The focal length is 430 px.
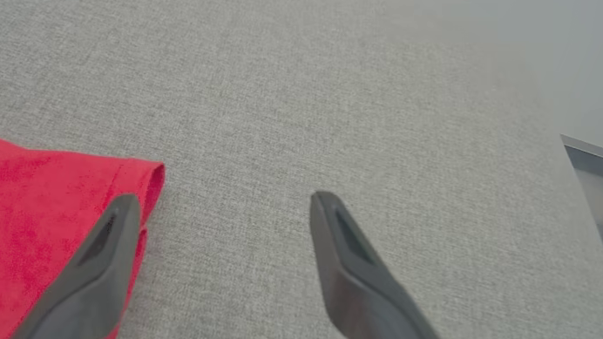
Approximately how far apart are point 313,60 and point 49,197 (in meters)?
0.181

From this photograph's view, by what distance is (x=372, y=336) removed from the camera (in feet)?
0.251

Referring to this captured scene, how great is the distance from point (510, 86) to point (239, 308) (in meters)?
0.278

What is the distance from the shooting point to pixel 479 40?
0.378 m

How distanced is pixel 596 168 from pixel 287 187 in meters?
0.963

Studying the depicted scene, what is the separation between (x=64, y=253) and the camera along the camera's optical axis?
0.133m

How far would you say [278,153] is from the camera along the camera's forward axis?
8.51 inches

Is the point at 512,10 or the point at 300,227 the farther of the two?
the point at 512,10

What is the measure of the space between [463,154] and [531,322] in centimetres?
9.4

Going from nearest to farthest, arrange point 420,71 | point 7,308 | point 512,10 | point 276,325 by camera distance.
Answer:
point 7,308 → point 276,325 → point 420,71 → point 512,10

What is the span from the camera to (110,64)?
21.0 cm

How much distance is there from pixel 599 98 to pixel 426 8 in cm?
57.9

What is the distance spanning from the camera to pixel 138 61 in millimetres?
218

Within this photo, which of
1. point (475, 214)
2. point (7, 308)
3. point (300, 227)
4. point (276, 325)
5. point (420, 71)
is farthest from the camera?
point (420, 71)

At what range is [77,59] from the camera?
20.4cm

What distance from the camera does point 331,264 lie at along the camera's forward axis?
9.1 centimetres

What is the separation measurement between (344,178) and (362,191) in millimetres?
10

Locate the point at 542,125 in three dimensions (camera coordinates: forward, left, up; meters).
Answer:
(0.332, -0.165, 0.031)

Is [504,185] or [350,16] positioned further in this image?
[350,16]

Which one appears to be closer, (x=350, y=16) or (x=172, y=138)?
(x=172, y=138)

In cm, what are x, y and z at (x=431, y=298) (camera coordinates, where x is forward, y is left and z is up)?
(20.3, -5.4, -5.5)

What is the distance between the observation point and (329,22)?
0.311 metres

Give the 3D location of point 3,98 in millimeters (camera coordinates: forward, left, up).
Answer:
(174, 136, 32)
